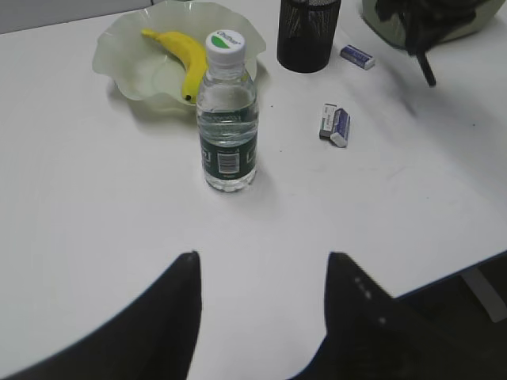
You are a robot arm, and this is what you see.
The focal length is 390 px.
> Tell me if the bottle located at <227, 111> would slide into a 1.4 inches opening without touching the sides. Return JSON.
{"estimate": false}
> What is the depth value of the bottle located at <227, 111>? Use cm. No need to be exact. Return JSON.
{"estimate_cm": 33}
